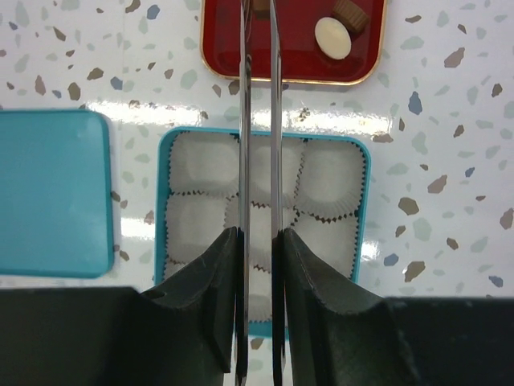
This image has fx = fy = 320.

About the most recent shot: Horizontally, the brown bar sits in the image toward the right.
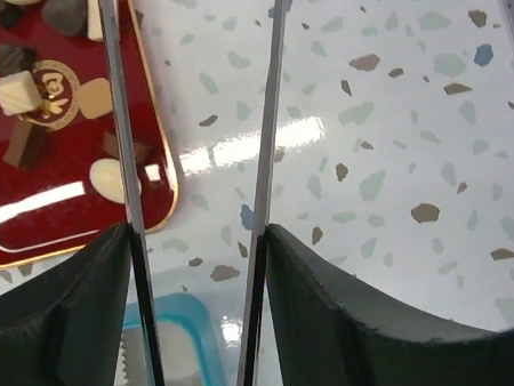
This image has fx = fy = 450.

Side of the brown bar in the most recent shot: left.
